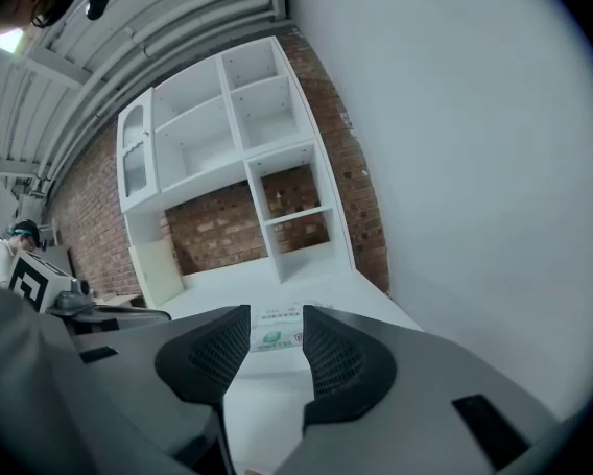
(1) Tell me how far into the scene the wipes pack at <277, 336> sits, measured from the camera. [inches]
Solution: That's 10.7 inches.
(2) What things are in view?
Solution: White shelf unit, brick wall, packet, gripper, pipes, person
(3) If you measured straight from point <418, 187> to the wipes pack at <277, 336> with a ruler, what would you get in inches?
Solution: 26.0 inches
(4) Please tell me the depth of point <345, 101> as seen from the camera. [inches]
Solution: Close to 28.8 inches.
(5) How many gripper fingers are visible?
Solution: Two
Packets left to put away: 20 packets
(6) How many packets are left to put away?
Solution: 20 packets
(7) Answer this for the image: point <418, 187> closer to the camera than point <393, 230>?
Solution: yes
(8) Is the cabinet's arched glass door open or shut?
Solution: Open
